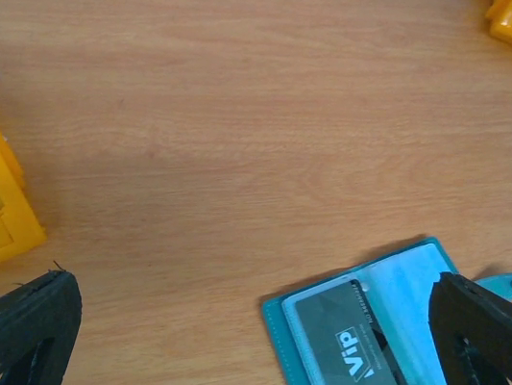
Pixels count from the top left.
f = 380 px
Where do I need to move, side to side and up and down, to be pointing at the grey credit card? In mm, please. 60 mm to the right and 147 mm down
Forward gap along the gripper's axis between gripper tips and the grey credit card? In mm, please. 93 mm
